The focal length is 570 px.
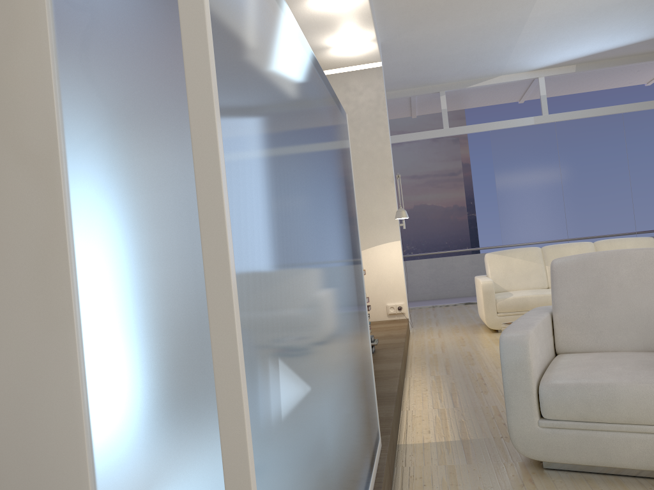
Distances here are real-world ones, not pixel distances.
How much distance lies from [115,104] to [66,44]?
0.37 feet

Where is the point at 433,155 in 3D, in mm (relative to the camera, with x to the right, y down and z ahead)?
(2916, -2443, 15533)

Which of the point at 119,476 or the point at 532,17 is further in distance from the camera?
the point at 532,17

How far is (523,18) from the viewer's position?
266 inches

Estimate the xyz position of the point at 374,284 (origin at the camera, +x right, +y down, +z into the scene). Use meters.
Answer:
(0.57, 0.47, 6.75)

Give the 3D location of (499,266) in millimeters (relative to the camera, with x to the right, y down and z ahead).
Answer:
(2000, 248, 6556)

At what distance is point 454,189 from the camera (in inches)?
624

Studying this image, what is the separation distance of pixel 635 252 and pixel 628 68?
301 inches

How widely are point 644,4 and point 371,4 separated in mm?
3596

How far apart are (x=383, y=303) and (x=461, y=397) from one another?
3162mm

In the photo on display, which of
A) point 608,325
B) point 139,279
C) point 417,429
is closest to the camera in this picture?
point 139,279

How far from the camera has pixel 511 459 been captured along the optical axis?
98.0 inches

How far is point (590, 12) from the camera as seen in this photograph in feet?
22.3

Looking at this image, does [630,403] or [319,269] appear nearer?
[319,269]

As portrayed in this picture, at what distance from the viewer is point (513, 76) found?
899 cm

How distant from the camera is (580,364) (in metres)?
2.47

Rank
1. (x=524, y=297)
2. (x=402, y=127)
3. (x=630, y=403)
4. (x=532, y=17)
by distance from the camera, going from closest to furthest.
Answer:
(x=630, y=403) < (x=524, y=297) < (x=532, y=17) < (x=402, y=127)

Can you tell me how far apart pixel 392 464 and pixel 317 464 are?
4.76 feet

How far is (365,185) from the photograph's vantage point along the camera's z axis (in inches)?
267

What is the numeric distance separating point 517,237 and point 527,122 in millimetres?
1834

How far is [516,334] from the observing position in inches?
94.6

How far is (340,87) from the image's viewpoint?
684 centimetres

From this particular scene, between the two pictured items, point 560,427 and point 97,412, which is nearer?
point 97,412
